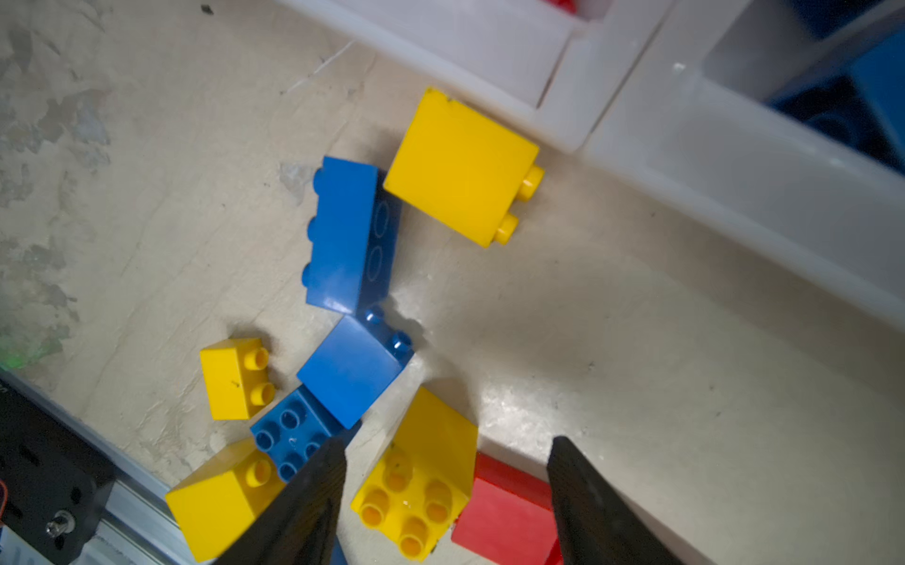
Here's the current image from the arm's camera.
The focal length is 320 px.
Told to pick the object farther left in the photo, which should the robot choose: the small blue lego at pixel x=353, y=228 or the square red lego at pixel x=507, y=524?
the small blue lego
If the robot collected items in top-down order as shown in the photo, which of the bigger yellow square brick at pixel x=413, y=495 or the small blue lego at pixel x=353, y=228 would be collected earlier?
the small blue lego
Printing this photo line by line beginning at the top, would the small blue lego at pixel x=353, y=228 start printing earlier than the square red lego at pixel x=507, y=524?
yes
